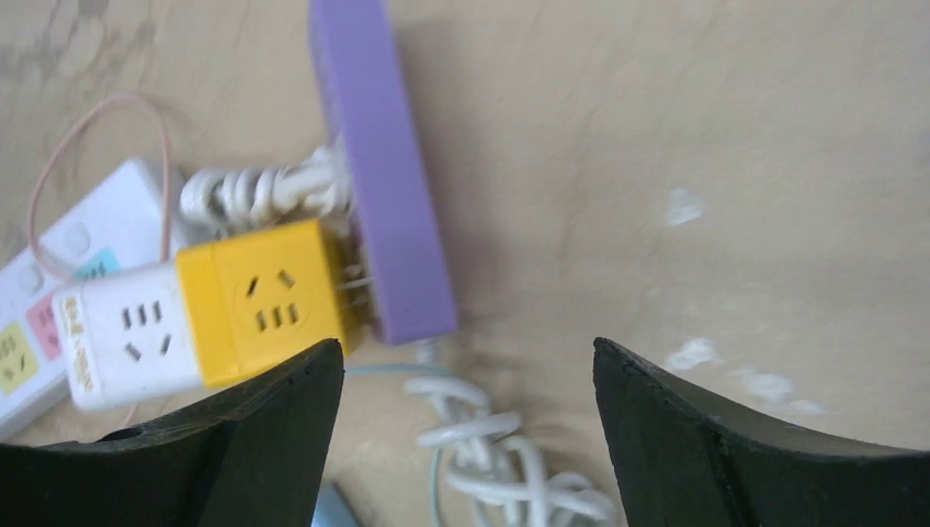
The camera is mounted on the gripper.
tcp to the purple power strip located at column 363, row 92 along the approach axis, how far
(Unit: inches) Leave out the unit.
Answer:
4.4
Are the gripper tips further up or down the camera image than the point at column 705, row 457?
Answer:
up
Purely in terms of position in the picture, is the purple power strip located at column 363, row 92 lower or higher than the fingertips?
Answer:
higher
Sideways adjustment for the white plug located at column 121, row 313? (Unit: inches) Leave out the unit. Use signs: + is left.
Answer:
+5.6
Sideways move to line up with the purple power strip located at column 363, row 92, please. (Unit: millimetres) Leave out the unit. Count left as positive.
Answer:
+45
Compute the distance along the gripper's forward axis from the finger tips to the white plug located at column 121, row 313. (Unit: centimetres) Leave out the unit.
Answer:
3.8
